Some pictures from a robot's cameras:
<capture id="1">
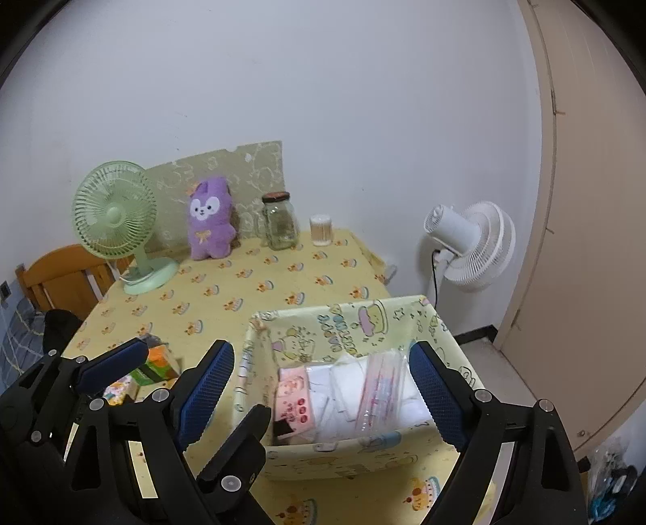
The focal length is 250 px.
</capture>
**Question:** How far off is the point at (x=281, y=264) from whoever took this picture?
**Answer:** 56.4 cm

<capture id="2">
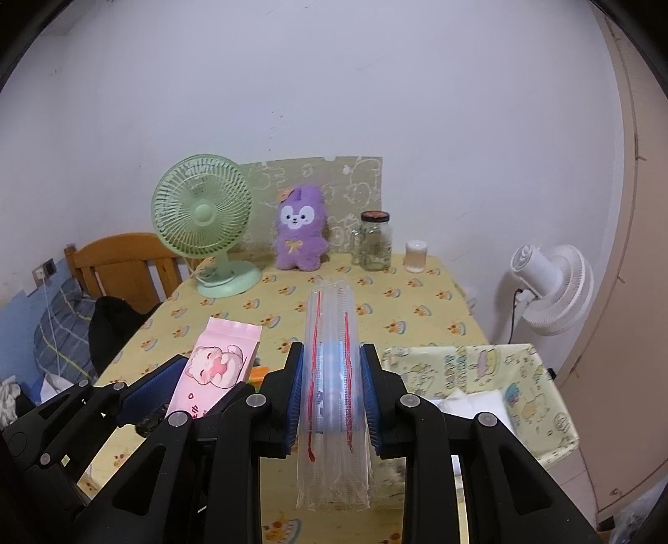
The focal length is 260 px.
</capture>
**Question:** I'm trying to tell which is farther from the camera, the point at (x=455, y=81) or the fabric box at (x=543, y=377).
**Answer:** The point at (x=455, y=81)

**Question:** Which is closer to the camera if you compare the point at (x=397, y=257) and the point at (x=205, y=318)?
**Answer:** The point at (x=205, y=318)

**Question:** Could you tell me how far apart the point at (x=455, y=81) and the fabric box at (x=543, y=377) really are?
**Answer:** 71.6 cm

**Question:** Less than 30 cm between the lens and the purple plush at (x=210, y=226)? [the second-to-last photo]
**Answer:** No

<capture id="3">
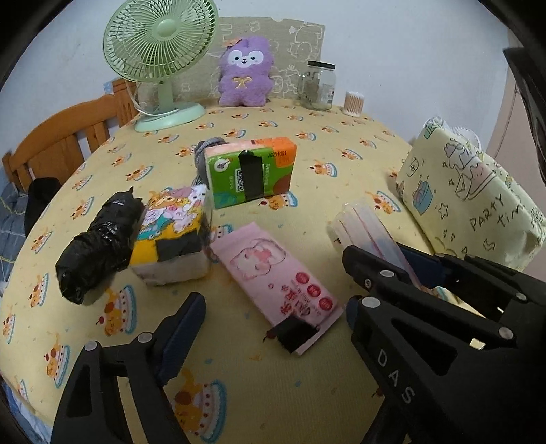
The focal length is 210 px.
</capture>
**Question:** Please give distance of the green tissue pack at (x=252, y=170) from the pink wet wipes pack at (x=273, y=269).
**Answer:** 7.9 cm

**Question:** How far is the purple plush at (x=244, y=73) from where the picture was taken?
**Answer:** 38.7 cm

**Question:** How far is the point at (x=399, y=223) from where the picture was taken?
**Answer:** 18.5 cm

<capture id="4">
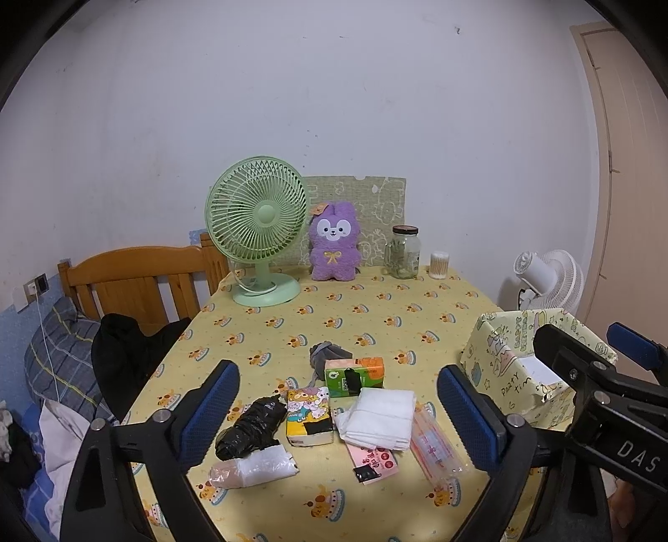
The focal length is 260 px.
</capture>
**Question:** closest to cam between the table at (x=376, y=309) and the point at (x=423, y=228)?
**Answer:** The table at (x=376, y=309)

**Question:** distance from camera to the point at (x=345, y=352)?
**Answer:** 36.6 cm

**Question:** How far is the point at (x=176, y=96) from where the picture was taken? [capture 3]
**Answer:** 47.4 cm

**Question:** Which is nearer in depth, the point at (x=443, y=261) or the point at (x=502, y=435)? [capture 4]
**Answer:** The point at (x=502, y=435)

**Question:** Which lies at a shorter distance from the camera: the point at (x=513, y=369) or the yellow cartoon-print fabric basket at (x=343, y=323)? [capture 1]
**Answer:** The yellow cartoon-print fabric basket at (x=343, y=323)

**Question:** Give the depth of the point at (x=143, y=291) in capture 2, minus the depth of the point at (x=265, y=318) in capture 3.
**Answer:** 72.9 cm

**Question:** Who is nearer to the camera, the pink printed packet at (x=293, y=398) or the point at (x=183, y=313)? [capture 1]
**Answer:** The pink printed packet at (x=293, y=398)

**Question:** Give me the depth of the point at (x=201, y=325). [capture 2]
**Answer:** 46.7 cm

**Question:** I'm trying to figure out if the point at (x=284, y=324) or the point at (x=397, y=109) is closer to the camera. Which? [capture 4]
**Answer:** The point at (x=284, y=324)

